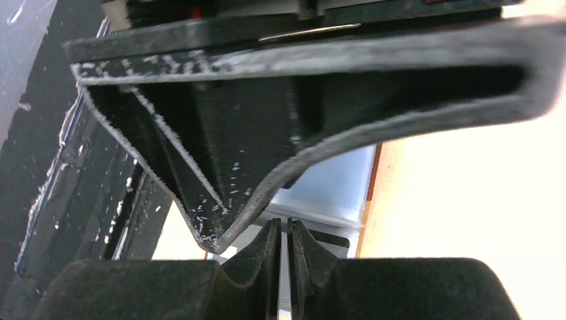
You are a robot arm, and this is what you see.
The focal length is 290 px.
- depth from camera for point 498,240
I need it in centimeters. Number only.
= 17.8
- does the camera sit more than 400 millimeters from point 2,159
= nope
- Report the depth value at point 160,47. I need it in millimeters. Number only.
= 58
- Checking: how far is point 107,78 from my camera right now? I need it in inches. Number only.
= 2.8
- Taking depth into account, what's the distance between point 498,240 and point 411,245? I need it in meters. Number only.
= 0.053
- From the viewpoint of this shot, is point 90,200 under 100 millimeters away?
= nope
